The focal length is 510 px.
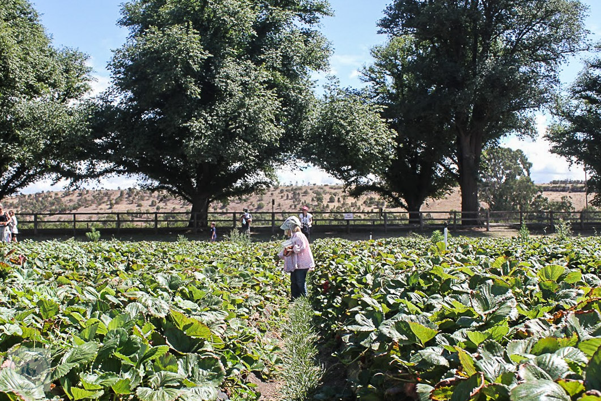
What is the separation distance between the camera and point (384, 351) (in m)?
3.38

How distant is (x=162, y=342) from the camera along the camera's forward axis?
3189mm

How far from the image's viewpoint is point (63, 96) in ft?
103

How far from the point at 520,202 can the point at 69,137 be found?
4735 centimetres

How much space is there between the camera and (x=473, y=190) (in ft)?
111

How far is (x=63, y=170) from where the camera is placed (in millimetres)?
28750

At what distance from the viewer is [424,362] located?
2799mm

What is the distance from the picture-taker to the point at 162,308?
3404 mm

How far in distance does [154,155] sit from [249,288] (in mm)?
21637

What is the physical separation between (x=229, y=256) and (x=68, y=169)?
23.4m

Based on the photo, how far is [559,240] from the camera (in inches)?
479

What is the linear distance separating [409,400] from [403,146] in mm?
33805

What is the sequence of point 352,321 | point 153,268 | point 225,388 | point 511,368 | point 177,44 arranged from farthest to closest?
1. point 177,44
2. point 153,268
3. point 352,321
4. point 225,388
5. point 511,368

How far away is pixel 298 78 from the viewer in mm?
30469

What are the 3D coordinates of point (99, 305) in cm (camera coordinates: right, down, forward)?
(-139, 73, 353)

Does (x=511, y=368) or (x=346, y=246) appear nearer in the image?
(x=511, y=368)

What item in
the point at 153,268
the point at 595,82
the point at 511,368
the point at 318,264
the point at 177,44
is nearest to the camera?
the point at 511,368

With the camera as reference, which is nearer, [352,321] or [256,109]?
[352,321]

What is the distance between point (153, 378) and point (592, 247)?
859 centimetres

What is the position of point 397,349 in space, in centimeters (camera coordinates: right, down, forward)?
(63, 96, 328)

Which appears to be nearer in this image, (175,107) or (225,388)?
(225,388)

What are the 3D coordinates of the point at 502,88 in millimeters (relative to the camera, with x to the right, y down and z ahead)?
(11455, -6337, 28859)

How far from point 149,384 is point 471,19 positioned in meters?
30.9
